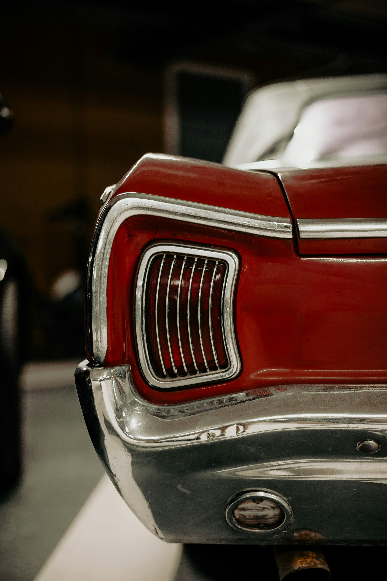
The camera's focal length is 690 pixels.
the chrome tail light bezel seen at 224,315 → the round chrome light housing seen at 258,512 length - 251 mm
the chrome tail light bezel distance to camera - 878 mm
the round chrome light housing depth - 863 mm
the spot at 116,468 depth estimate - 859 mm
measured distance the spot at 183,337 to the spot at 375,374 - 250 mm
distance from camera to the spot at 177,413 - 862 mm
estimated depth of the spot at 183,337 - 886 mm
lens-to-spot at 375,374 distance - 881 mm
